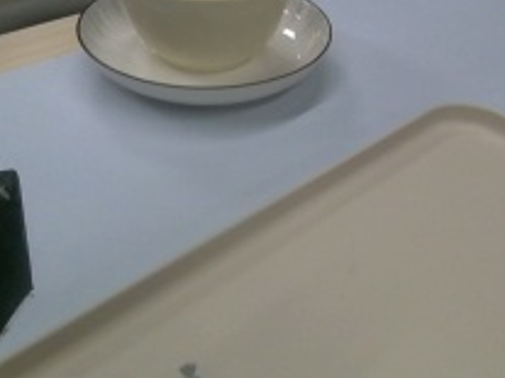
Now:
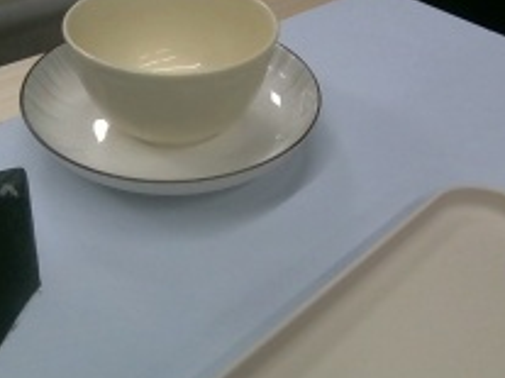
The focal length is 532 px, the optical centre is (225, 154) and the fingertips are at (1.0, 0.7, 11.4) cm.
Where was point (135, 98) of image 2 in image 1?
[173, 24]
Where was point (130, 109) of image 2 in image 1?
[168, 34]
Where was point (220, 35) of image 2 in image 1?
out of view
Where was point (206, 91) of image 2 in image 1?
[230, 17]
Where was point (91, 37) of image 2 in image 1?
out of view
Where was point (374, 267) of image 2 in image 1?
[372, 159]
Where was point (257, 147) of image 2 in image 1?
[274, 70]
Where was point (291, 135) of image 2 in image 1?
[306, 57]
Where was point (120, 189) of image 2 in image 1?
[159, 98]
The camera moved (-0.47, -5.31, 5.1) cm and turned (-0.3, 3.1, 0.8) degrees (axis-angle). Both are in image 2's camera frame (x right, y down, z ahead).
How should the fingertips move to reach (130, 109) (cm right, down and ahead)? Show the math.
Same point in image 1: (168, 34)
Lens distortion: small
Without the rotation = (168, 34) rotated by (0.3, -3.1, -0.8) degrees = (137, 31)
Disparity in y = 31 - 109 = -78 px
Pixels from centre = 31 - 154 = -123 px
Depth = (focal length * move down - pixels from centre * move ahead) / disparity = (532 * (-5.31) - (-123) * 5.1) / (-78) = (-2824.92 - (-627.3)) / (-78) = -2197.62 / (-78) = 28.2 cm
Right of the camera = (x - centre x) * depth / focal length = (130 - 225) * 28.2 / 532 = -5.0 cm
Down from the camera = (y - centre y) * depth / focal length = (109 - 154) * 28.2 / 532 = -2.4 cm
Offset = (right, down, depth) - fingertips = (-5.0, -2.4, 28.2) - (1.0, 0.7, 11.4) = (-6.0, -3.1, 16.8) cm
Would closing now pinch that exact spot? no
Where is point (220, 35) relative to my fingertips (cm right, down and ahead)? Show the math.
Same point in image 1: out of view, so can't triangulate
Depth by eye ~ 34.1 cm
Right of the camera = (x - centre x) * depth / focal length = (220 - 225) * 34.1 / 532 = -0.3 cm
Down from the camera = (y - centre y) * depth / focal length = (35 - 154) * 34.1 / 532 = -7.6 cm
Offset = (right, down, depth) - fingertips = (-0.3, -7.6, 34.1) - (1.0, 0.7, 11.4) = (-1.3, -8.3, 22.7) cm
Would closing now pinch that exact spot? no
